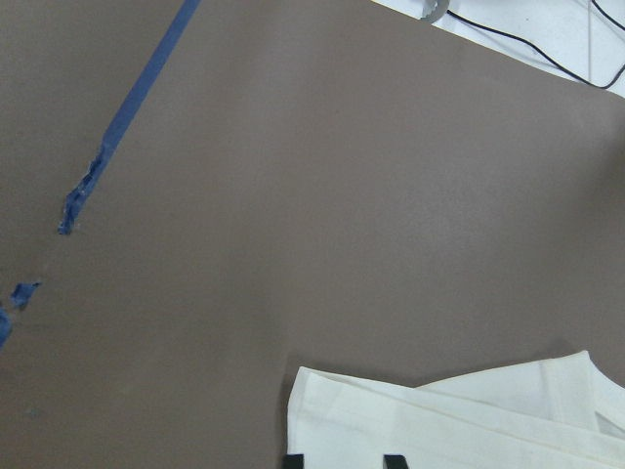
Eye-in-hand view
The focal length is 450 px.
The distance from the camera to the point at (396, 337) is 0.256 m.
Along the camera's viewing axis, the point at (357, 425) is 0.233 m out.
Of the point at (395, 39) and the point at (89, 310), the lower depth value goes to the point at (89, 310).
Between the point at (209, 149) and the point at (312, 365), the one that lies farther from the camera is the point at (209, 149).
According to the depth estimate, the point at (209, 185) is 0.267 m from the camera.
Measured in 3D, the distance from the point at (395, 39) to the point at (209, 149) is 0.177 m.
